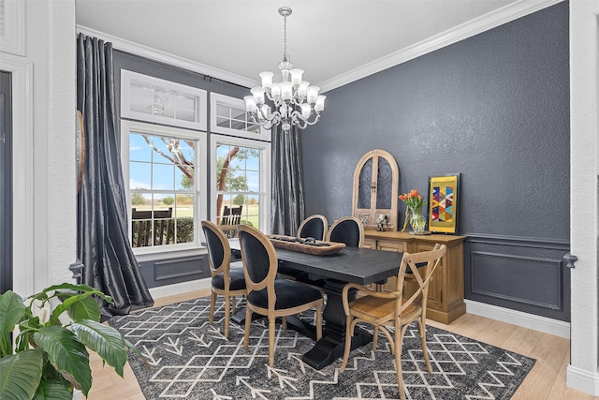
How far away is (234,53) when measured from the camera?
4.09 m

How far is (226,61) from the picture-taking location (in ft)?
14.1

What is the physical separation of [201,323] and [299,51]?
3.32 m

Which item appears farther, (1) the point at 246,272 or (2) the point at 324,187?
(2) the point at 324,187

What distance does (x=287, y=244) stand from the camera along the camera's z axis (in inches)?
117

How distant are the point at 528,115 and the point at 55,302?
13.1ft

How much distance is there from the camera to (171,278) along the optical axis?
13.8ft

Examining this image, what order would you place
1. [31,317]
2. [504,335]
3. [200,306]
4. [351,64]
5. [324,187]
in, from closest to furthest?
[31,317], [504,335], [200,306], [351,64], [324,187]

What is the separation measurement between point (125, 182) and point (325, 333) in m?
2.91

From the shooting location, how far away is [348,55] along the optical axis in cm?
416

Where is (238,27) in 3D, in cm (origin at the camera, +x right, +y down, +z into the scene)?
(-66, -186, 348)

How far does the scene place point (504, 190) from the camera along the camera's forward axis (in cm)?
325

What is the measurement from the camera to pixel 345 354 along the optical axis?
228 centimetres

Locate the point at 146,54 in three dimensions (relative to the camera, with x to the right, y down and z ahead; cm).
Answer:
(-188, -178, 396)

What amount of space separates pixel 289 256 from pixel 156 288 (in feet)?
7.41

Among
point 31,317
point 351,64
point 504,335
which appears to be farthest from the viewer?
point 351,64

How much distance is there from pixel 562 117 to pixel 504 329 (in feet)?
6.59

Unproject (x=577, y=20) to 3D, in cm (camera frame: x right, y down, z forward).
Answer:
(182, -118, 212)

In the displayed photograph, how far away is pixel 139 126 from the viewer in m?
3.95

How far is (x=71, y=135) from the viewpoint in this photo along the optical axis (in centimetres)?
176

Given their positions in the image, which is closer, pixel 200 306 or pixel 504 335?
pixel 504 335

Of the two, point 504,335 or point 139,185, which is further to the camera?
point 139,185

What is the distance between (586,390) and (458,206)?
190 cm
